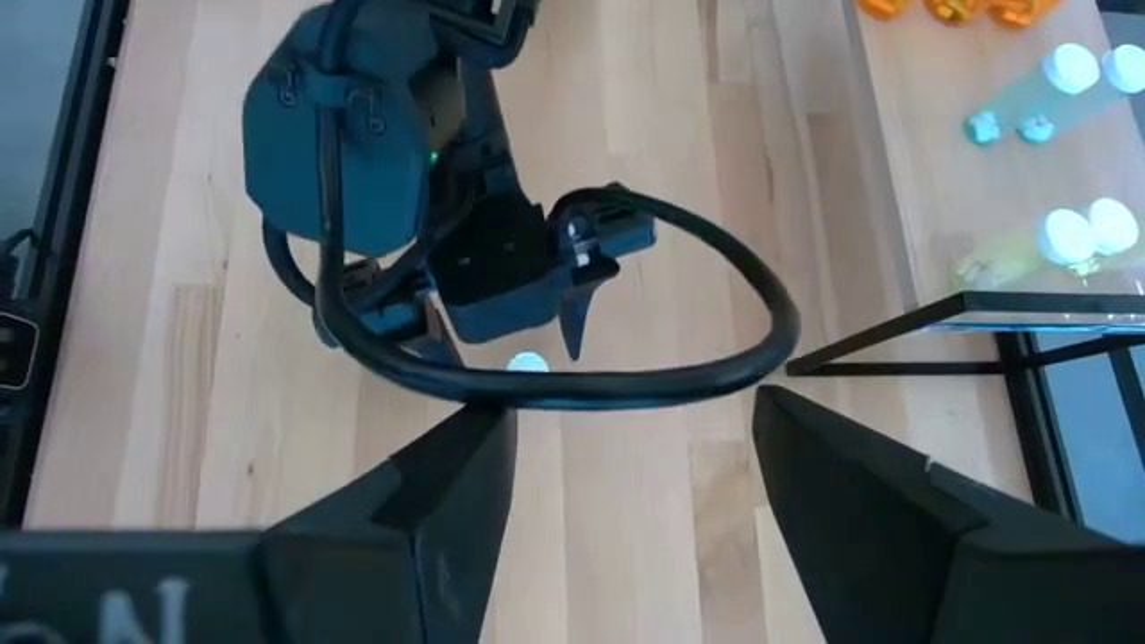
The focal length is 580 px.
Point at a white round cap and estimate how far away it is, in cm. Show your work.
Position in the image: (1070, 68)
Edges: (1054, 50), (1090, 86)
Size in pixels = √((1090 - 1054)² + (86 - 50)²) = 51 px
Actual size ≈ 2.6 cm
Distance from the camera = focal length · actual size / size in pixels = 580 · 2.6 / 51 = 29.6 cm
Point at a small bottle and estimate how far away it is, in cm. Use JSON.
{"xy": [1034, 97], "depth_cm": 32.8}
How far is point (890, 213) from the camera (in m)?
0.346
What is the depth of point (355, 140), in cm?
18.0
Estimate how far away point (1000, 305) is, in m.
0.294
